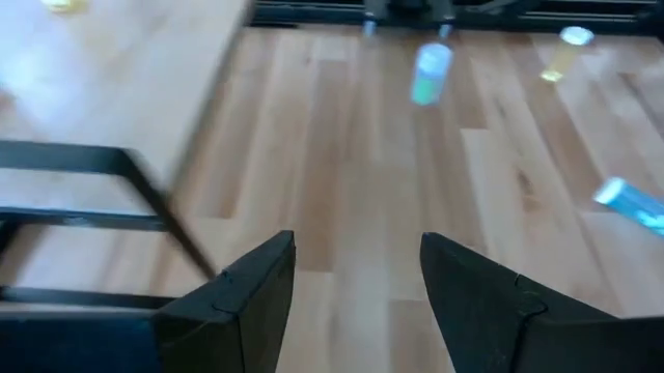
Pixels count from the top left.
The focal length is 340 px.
> To grab the blue bottle at column 616, row 195, should the operator jog the gripper to the right or left, as seen in the camera image?
right
> To measure how far the blue bottle at column 616, row 195 is from the gripper, holding the tape's zero end at the blue bottle at column 616, row 195, which way would the tape run as seen from the camera, right or left?
left
